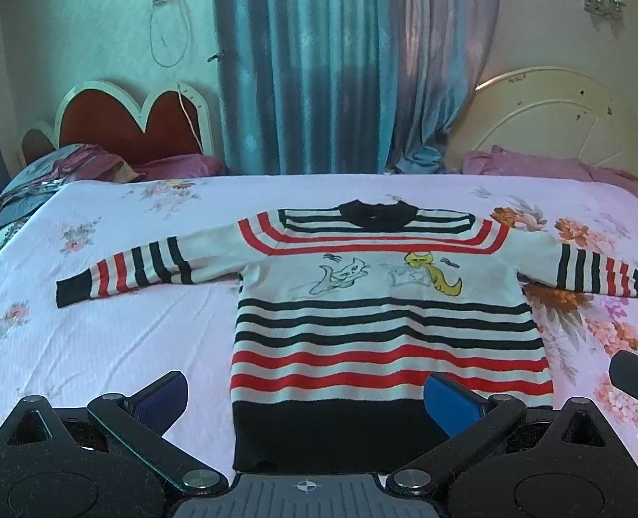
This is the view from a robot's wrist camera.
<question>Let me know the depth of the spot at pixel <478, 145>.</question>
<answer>184.5 cm</answer>
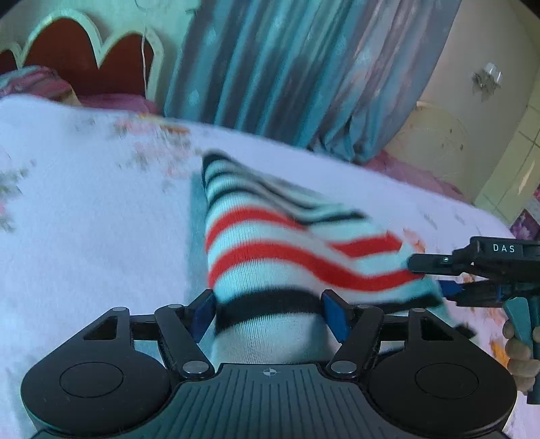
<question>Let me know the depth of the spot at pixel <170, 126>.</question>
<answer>35.9 cm</answer>
